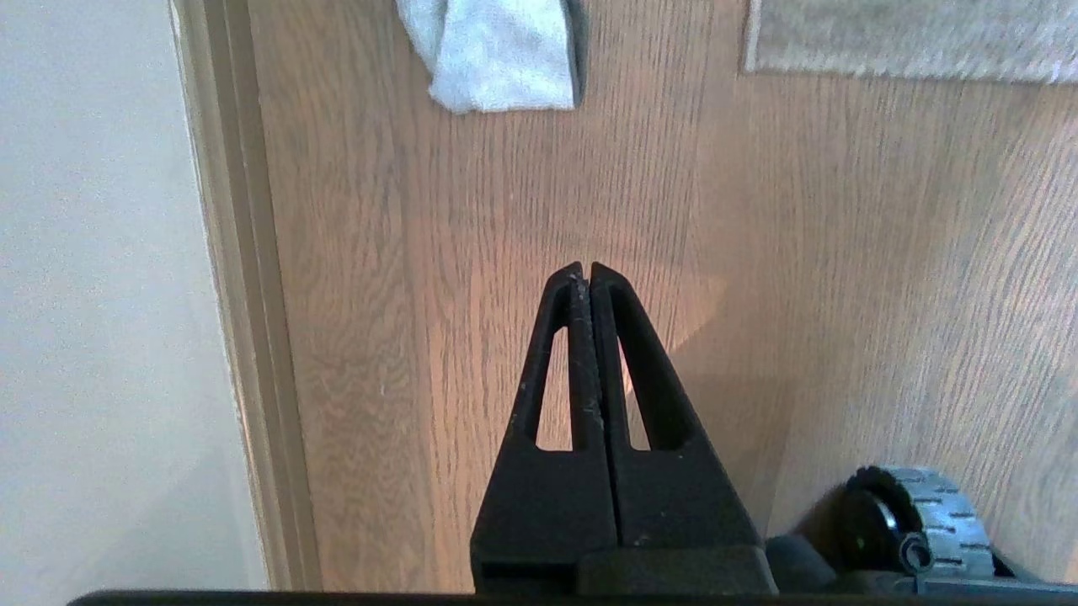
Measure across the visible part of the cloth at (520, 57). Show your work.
Physical size ≈ 11.9 cm
Edge pixels: (419, 57), (576, 57)
Size in pixels = 576 - 419 = 157 px
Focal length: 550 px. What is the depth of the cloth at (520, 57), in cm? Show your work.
Distance from the camera = focal length * physical size / size in pixels = 550 * 11.9 / 157 = 41.7 cm
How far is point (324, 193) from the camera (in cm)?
48.4
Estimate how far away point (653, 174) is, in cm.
47.3
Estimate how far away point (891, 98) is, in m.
0.443
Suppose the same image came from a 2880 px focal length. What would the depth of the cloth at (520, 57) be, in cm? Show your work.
Distance from the camera = focal length * physical size / size in pixels = 2880 * 11.9 / 157 = 218.3 cm
